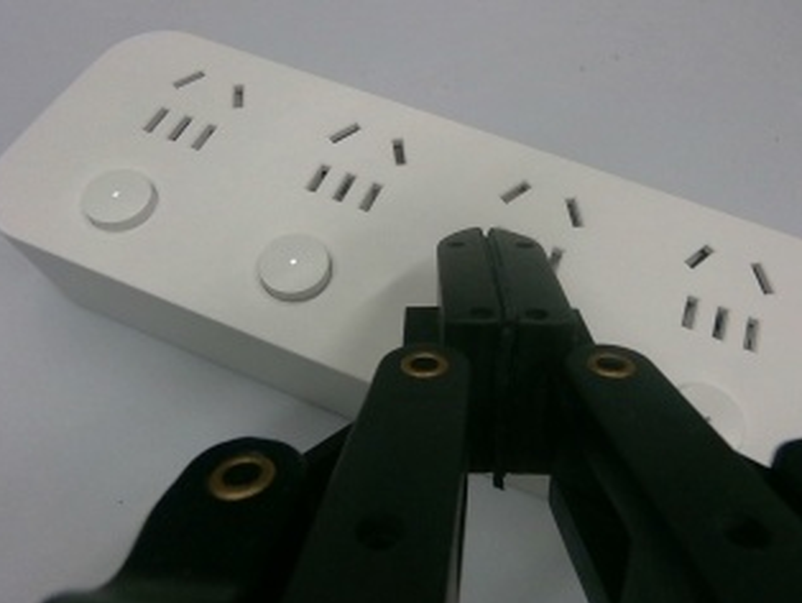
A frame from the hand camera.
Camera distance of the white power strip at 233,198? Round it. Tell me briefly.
The estimated depth of the white power strip at 233,198 from the camera is 5 in.
